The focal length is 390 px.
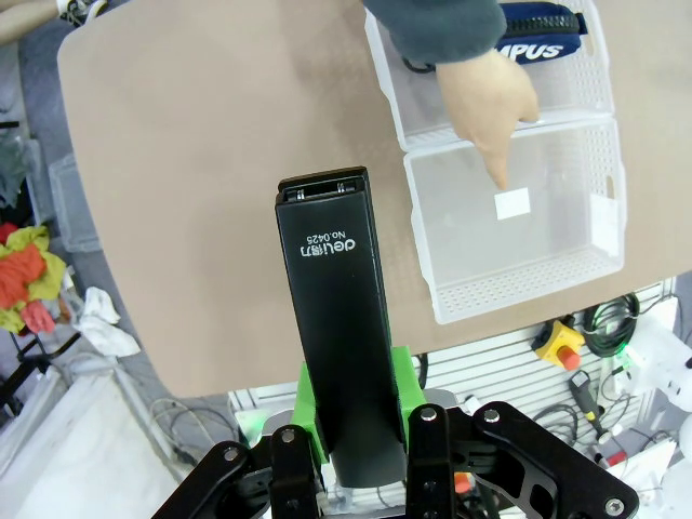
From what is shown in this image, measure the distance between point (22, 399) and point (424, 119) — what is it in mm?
2288

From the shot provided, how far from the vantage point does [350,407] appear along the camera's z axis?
13.3 cm

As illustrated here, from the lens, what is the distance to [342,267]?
4.93 inches

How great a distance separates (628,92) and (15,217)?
5.952 ft

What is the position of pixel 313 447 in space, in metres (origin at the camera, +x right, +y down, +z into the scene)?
(-0.008, 0.055, 0.113)

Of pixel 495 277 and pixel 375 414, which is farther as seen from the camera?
pixel 495 277

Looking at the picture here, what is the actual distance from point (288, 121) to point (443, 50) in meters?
0.242

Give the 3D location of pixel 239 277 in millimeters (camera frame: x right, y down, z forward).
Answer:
(-133, 13, 512)

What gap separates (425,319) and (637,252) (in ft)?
1.268

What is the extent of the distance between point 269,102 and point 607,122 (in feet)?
1.427

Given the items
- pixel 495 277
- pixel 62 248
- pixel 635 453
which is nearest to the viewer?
pixel 495 277

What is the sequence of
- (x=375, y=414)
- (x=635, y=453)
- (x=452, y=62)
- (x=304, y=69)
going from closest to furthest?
(x=375, y=414) → (x=452, y=62) → (x=304, y=69) → (x=635, y=453)

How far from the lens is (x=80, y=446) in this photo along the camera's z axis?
3.704ft

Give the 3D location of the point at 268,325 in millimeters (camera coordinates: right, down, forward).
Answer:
(-99, 81, 541)

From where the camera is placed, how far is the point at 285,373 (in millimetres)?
571

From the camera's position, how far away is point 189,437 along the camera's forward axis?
1.624 metres

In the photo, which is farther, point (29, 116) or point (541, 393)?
point (29, 116)

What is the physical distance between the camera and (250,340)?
54.4 centimetres

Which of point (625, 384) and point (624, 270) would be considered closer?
point (624, 270)

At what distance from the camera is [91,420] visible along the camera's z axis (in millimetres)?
1234

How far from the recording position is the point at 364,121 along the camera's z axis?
46.7 centimetres

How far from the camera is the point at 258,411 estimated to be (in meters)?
0.736

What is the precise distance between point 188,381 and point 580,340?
2.332ft
